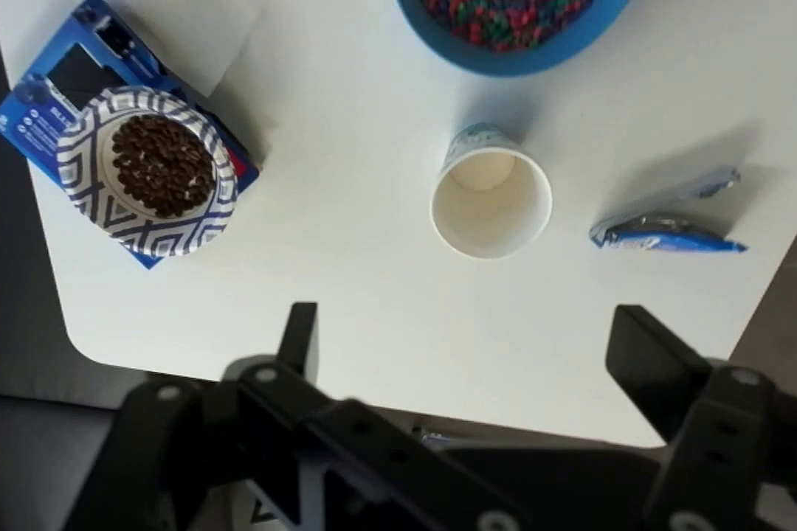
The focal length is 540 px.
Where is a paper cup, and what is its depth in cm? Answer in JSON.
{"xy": [491, 217], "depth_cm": 46.4}
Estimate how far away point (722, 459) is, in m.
0.08
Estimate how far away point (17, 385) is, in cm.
111.2
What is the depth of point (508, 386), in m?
0.64
